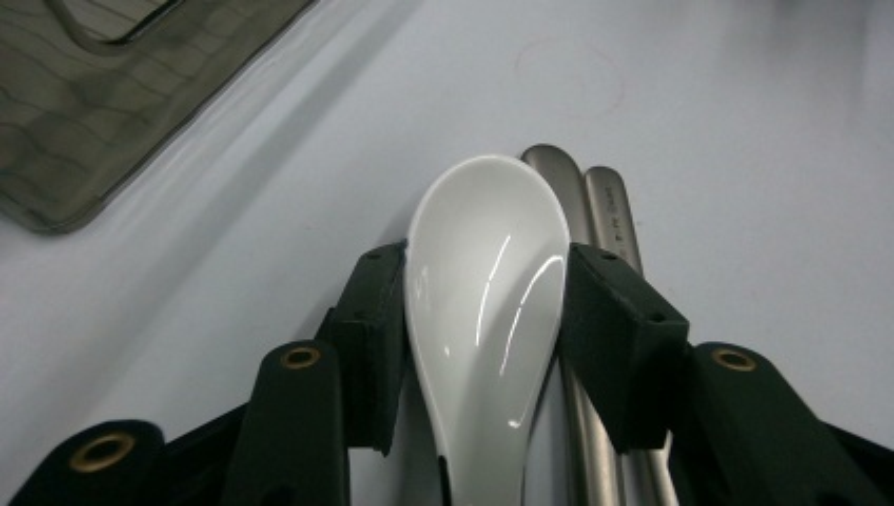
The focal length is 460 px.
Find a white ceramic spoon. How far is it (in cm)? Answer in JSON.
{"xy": [488, 228], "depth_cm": 9.9}
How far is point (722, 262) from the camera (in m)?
0.13
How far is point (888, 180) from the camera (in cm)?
15.1
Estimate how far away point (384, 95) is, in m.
0.14
